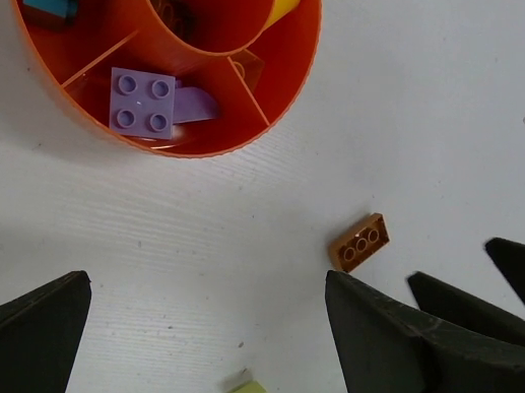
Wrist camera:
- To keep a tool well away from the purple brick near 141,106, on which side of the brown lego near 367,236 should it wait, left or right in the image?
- Right
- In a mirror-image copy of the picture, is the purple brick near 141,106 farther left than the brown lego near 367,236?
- No
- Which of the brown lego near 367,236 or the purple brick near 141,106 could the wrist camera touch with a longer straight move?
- The brown lego
